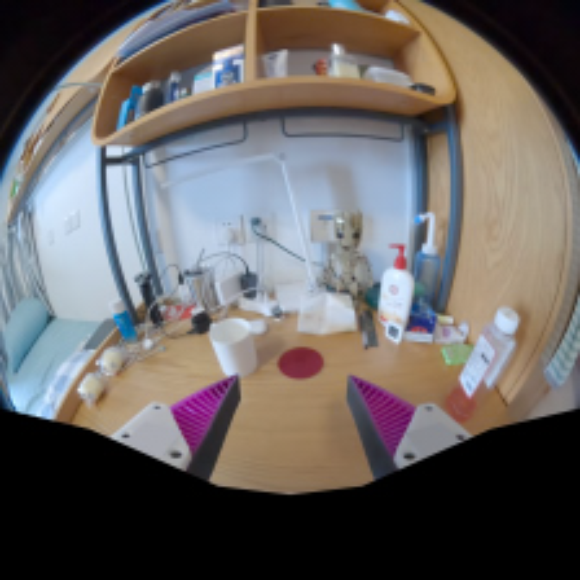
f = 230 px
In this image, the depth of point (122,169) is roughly 19 in.
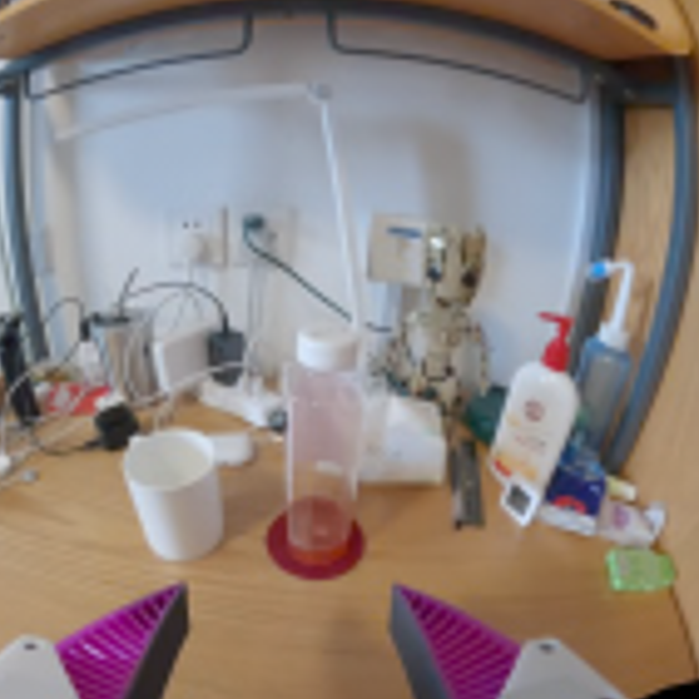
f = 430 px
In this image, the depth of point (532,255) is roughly 22 in.
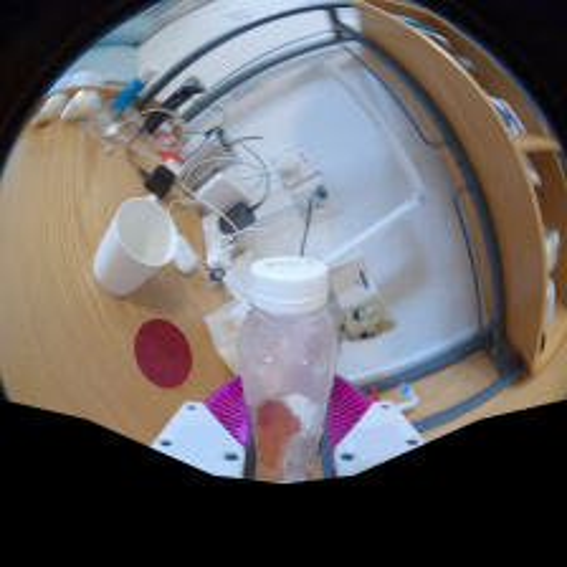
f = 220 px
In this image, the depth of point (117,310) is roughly 8 in.
